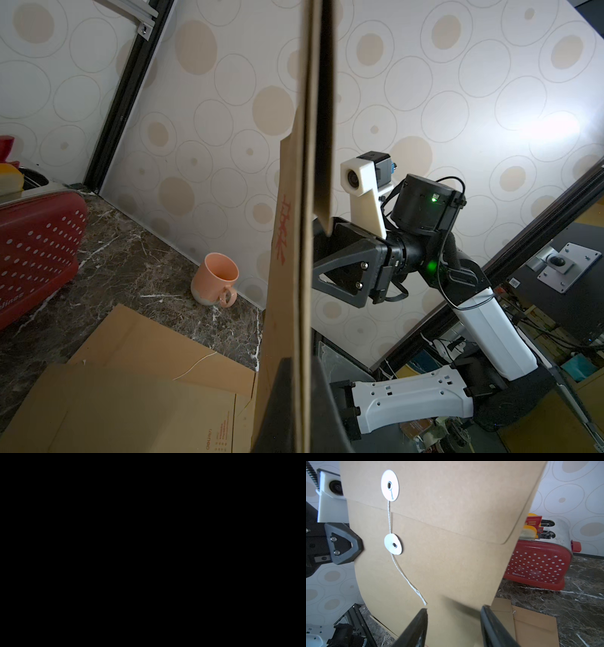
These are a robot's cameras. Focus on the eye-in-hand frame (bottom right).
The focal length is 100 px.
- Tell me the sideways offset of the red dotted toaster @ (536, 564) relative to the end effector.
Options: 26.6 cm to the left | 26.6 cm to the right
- 26.6 cm to the right
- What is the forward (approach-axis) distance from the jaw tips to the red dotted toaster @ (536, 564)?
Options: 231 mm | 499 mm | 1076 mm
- 231 mm
